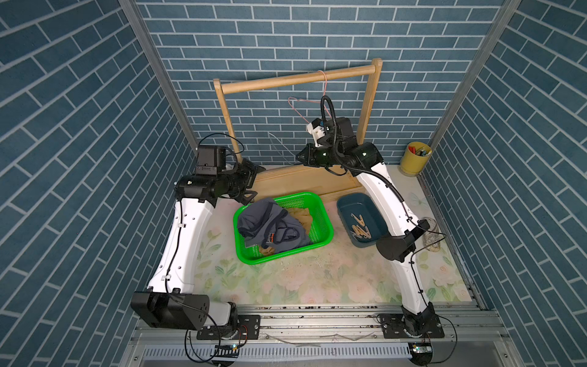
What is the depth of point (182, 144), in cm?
105.2
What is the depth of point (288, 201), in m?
0.99
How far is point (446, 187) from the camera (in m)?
1.06
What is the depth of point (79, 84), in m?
0.56
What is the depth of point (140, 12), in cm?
73.3
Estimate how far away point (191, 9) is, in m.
0.73
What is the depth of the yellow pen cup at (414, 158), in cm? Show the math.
Edge pixels: (403, 153), (425, 164)
True span ≈ 13.1 cm
Span in the image = √((425 − 403)² + (164 − 153)²) = 25 px
Focal length ≈ 230 px
Distance = focal length × true span ÷ span in the image = 230 × 13.1 ÷ 25 = 120.5 cm
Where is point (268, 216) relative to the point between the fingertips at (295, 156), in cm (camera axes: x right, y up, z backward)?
-10.7, -21.5, -10.7
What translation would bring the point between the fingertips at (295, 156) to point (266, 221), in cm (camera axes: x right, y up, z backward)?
-11.2, -23.1, -8.3
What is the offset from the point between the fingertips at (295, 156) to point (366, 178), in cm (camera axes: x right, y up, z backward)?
17.8, -8.1, 21.5
